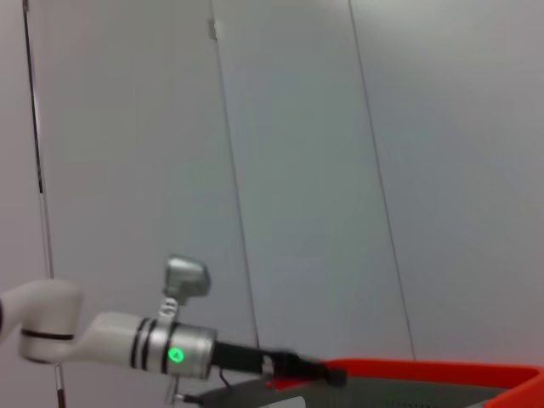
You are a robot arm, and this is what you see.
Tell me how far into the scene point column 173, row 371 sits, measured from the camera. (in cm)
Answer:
The camera is 51.8 cm from point column 173, row 371.
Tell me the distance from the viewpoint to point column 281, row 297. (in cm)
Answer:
Roughly 94.2 cm.
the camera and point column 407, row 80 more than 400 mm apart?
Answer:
yes
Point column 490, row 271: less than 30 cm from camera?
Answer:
no
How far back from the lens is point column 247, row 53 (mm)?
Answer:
Looks like 1011 mm.
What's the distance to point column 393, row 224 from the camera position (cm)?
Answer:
Its depth is about 70.2 cm.
